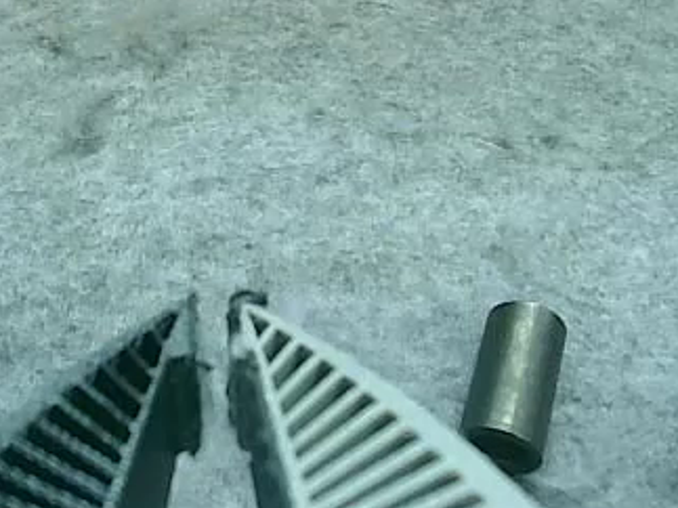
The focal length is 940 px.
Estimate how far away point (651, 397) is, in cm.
21.3
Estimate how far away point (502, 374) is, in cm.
20.3
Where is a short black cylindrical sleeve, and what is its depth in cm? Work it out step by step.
Location: (517, 387)
Endpoints: (473, 379), (556, 394)
Size in the image = sqrt((556 - 473)**2 + (394 - 379)**2) = 84 px
True size ~ 1.7 cm
Depth = focal length * true size / size in the image = 940 * 1.7 / 84 = 19.0 cm
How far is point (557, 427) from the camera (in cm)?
20.9
